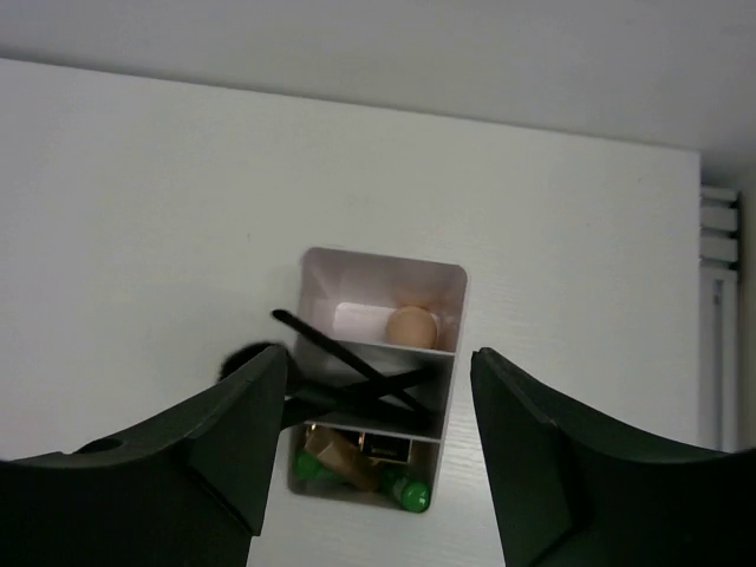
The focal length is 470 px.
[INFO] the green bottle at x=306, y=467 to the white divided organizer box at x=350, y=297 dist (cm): 12.4
